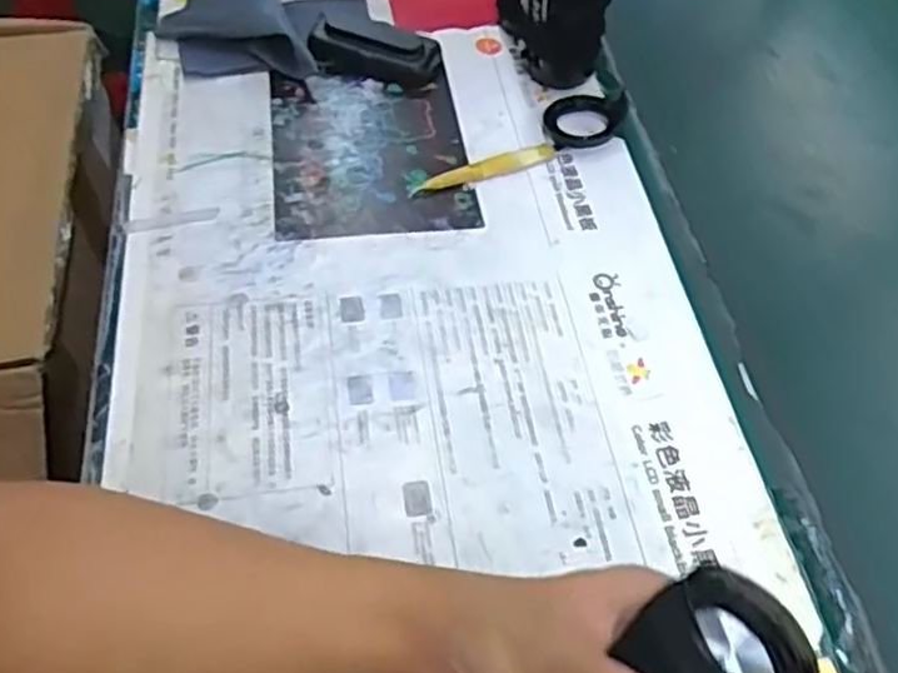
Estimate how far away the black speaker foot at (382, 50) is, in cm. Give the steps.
Opposite edges: (308, 37), (441, 65)
Actual size ≈ 11.3 cm
Size in pixels = √((441 − 308)² + (65 − 37)²) = 136 px
Focal length ≈ 830 px
Distance = focal length × actual size / size in pixels = 830 × 11.3 / 136 = 69.0 cm
